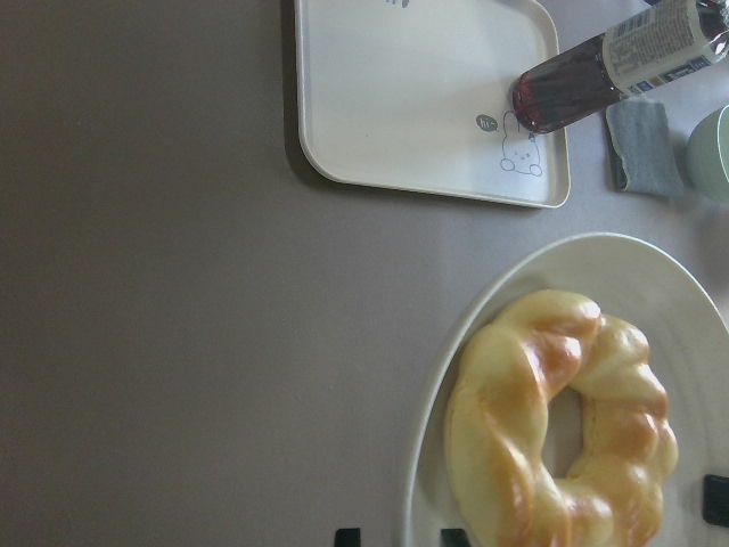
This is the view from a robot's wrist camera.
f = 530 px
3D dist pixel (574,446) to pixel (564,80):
39.0 cm
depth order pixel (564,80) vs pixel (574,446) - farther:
Pixel (564,80)
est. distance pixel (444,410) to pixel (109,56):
29.8 cm
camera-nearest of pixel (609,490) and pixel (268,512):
Pixel (609,490)
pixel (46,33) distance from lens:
30.7 cm
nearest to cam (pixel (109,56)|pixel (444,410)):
Pixel (444,410)
